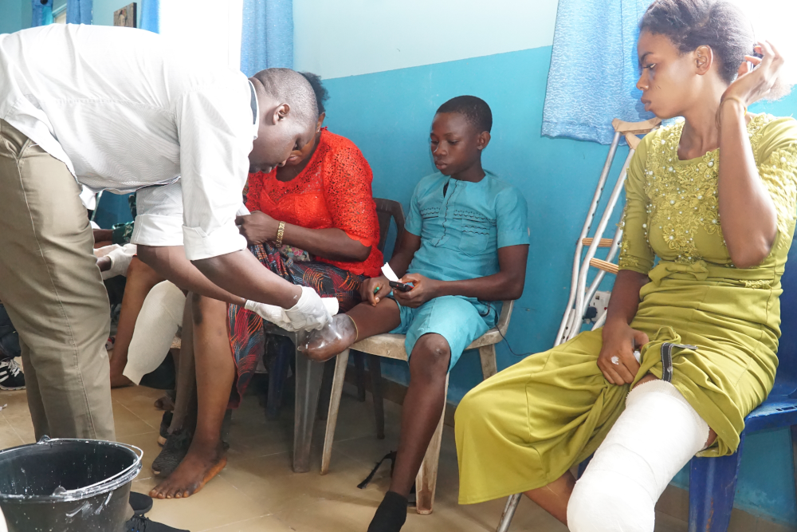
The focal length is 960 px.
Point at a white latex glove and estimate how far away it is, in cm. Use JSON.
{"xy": [284, 317], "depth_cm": 221.9}
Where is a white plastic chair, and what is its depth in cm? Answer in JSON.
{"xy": [399, 353], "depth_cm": 239.4}
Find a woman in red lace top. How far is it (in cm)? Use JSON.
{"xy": [300, 259], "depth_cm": 266.4}
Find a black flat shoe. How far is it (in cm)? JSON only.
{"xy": [172, 453], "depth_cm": 249.6}
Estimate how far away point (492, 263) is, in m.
2.608
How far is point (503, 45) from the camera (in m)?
2.709
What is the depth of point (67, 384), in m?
1.916
